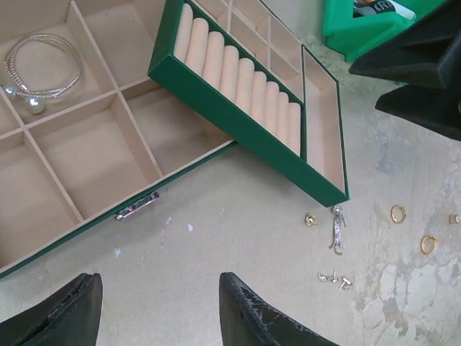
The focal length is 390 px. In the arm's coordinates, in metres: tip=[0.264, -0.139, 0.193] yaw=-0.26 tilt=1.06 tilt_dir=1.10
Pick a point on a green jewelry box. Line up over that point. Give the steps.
Green jewelry box: at (27, 176)
Spot straight below the gripper: (88, 286)
Error right in the image ≈ -0.053 m
Error up in the image ≈ 0.085 m
Image right, in the arm's axes = (cos(yaw), sin(yaw)) = (cos(-0.26), sin(-0.26)) = (0.966, -0.257)
Image up, in the arm's axes = (-sin(yaw), cos(yaw)) = (0.257, 0.966)
Move = error right × image right + error up × image up = -0.053 × (0.966, -0.257) + 0.085 × (0.257, 0.966) = (-0.029, 0.096) m
Target = tip + move = (0.264, -0.139) + (-0.029, 0.096) = (0.235, -0.043) m
Length of the move = √((-0.029)² + 0.096²) = 0.100 m
Lined up to begin with (within 0.02 m)? 0.100 ≥ 0.02, so no
